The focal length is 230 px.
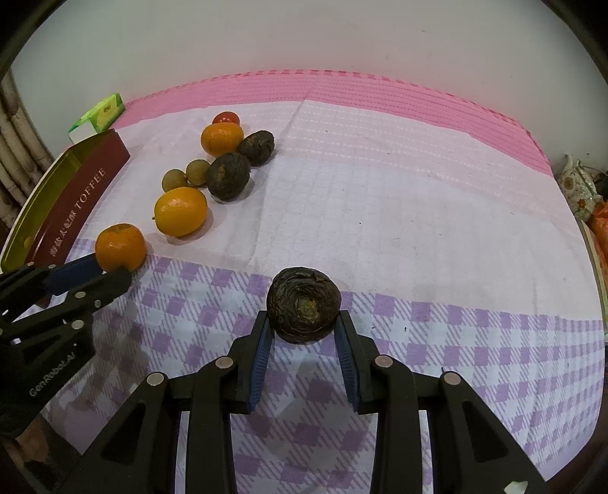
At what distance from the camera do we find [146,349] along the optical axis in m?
0.119

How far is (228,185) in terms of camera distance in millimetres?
160

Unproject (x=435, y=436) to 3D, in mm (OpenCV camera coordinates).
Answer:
(43, 58, 50)

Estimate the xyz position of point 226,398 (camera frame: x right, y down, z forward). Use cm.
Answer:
(-2.5, 4.6, 6.4)

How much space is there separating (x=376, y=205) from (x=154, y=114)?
41.0 centimetres

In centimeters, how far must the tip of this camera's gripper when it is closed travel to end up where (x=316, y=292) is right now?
2.8

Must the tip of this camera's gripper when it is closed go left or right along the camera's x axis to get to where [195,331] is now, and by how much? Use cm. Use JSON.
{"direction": "left", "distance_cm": 6.6}

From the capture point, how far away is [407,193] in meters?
0.173

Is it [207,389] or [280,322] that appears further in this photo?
[280,322]

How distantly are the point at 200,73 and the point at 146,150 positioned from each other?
274mm

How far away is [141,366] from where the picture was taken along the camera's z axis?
11.4cm

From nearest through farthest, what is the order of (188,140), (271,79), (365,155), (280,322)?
(280,322), (365,155), (188,140), (271,79)

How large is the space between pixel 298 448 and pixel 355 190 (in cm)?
17.8

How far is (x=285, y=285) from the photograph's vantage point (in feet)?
0.368

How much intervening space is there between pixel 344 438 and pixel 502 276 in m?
0.162

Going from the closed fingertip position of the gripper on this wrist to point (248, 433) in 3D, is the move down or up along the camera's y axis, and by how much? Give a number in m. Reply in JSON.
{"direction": "down", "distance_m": 0.056}

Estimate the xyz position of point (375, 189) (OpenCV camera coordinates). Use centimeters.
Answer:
(5.8, -5.5, 17.6)

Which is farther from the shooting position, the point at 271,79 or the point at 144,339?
the point at 271,79

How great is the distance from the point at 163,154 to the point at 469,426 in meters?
0.331

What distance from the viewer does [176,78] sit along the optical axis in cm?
35.0

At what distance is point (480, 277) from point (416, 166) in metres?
0.118

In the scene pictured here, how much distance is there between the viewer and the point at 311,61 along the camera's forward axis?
1.030 ft

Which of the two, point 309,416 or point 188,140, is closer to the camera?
point 309,416

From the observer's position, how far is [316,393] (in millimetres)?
108

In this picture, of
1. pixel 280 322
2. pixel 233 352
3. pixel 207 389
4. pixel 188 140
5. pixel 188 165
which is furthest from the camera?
pixel 188 140

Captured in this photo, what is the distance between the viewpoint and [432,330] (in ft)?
0.396

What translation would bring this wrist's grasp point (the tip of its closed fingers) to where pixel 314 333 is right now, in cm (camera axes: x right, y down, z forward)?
(0.5, 0.0, -2.0)
